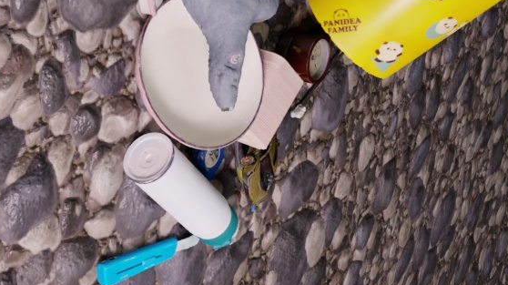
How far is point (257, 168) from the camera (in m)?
1.164
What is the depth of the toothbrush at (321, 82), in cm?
135.1
